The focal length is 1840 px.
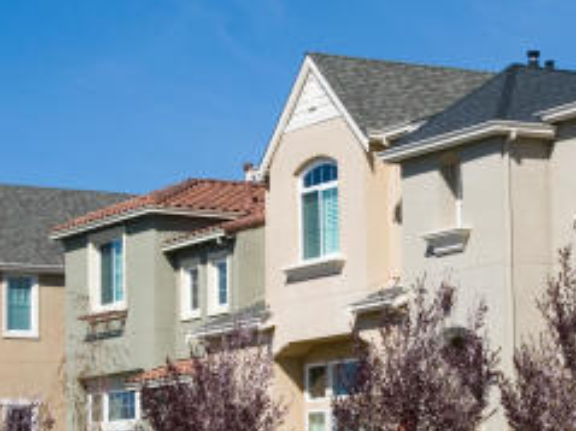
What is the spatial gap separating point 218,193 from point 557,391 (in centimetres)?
2285

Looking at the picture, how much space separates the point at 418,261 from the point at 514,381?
423cm

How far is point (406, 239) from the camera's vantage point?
3260 centimetres

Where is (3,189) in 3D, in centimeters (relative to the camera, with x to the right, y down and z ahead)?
(-769, -71, 5031)

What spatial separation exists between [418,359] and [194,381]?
321 inches

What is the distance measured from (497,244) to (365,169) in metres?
4.53

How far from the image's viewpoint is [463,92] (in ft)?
125

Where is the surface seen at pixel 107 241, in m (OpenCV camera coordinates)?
(-4.22, 0.63, 43.24)

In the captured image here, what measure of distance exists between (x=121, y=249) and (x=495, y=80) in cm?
1236

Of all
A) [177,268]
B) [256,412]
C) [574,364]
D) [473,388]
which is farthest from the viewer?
[177,268]

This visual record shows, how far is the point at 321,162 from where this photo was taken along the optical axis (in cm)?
3572

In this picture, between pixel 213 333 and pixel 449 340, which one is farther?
pixel 213 333

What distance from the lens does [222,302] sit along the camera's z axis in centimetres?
4006

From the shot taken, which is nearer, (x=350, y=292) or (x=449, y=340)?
(x=449, y=340)

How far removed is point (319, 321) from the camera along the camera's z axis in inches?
1380

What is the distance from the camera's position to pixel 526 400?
24.1m

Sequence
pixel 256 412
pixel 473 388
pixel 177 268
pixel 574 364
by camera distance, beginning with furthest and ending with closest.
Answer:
pixel 177 268, pixel 256 412, pixel 473 388, pixel 574 364

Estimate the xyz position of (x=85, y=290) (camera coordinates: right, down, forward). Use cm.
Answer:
(-479, 177, 4378)

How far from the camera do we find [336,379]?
1418 inches

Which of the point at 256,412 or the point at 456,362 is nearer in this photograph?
the point at 456,362

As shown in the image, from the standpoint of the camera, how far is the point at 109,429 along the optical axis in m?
42.9

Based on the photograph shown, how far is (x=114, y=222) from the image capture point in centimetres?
4230

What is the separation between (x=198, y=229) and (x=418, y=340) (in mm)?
15146
